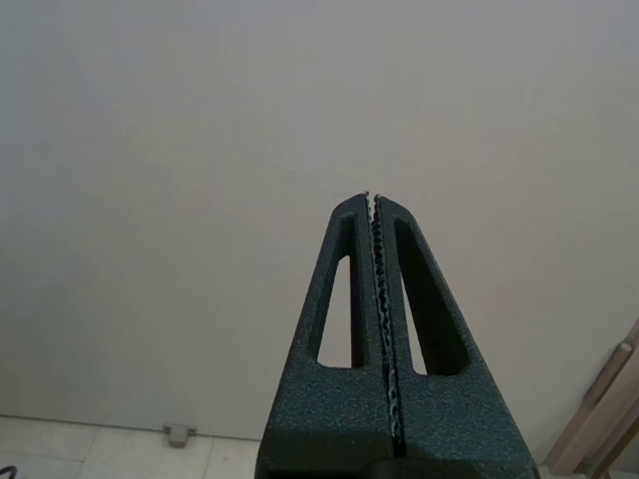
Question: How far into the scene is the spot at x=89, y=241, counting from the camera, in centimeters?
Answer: Maybe 61.2 centimeters.

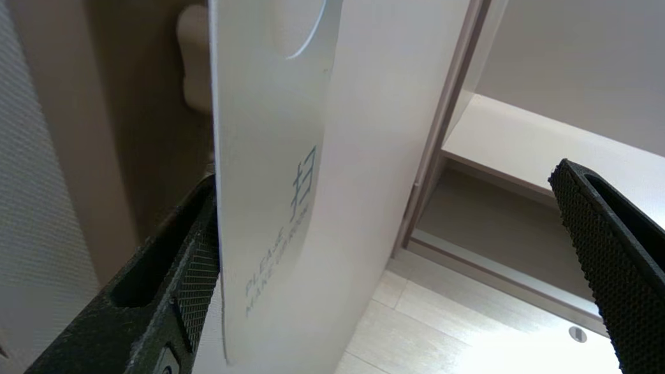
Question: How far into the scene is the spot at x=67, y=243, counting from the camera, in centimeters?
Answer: Maybe 15.8 centimeters.

